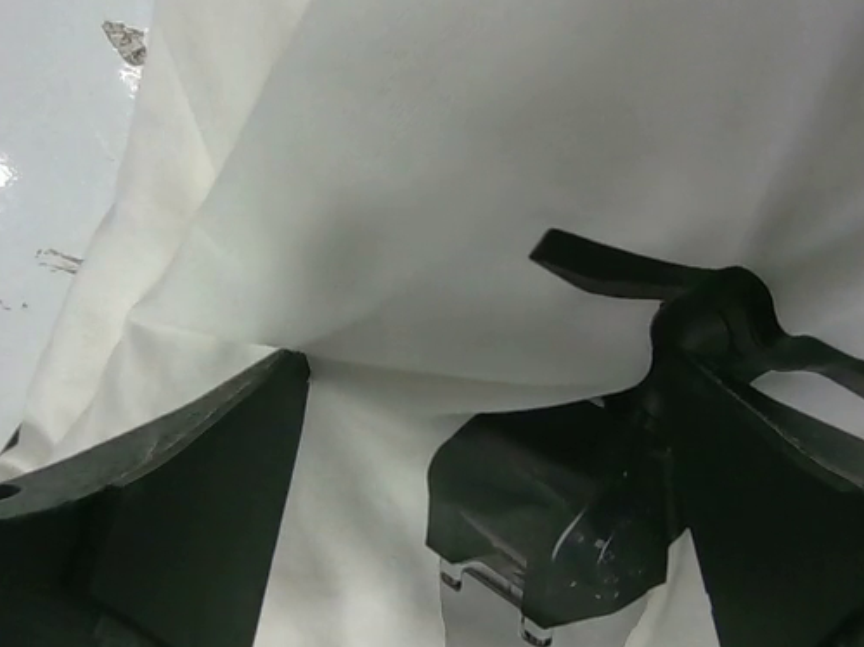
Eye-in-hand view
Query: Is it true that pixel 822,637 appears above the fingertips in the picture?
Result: no
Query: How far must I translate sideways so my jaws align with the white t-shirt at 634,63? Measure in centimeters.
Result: right 2.9 cm
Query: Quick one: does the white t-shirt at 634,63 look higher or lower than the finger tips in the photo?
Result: higher
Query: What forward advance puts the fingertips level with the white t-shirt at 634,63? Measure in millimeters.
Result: 31 mm
